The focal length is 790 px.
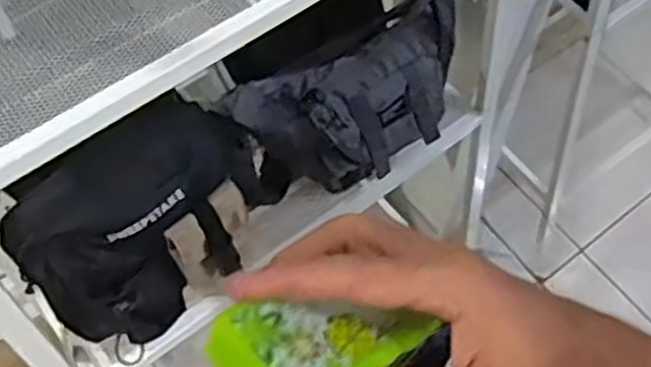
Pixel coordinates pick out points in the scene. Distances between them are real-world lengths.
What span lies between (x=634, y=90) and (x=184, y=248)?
1.38 meters

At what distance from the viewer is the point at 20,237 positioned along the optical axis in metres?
0.70

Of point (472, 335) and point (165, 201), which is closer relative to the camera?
point (472, 335)

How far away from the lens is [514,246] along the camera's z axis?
63.01 inches

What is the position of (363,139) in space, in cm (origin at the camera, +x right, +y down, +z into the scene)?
(4.1, -4.8, 85.9)

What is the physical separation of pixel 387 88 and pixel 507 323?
22.55 inches

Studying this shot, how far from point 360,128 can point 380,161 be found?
0.05m

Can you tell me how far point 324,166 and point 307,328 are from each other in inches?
22.27

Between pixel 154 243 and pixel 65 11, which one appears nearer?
pixel 154 243

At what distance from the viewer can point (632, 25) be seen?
5.650 feet

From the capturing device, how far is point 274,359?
0.29 metres

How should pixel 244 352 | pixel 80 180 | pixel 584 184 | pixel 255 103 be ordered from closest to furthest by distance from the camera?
pixel 244 352, pixel 80 180, pixel 255 103, pixel 584 184

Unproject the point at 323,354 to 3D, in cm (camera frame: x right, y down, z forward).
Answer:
(-0.1, 6.4, 30.4)

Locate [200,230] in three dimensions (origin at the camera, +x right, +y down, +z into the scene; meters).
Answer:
(-0.115, 0.042, 0.736)

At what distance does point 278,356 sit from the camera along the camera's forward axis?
0.968ft

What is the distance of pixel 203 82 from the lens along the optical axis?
3.187 ft

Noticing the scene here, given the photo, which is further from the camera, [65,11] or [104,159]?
[65,11]

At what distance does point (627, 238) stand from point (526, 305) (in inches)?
53.85

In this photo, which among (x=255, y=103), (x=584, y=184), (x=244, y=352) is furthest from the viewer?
(x=584, y=184)

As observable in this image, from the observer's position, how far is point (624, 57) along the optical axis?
5.797 ft

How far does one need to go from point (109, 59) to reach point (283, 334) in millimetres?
623

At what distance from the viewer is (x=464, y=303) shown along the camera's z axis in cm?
31.4

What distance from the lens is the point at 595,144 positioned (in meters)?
1.54
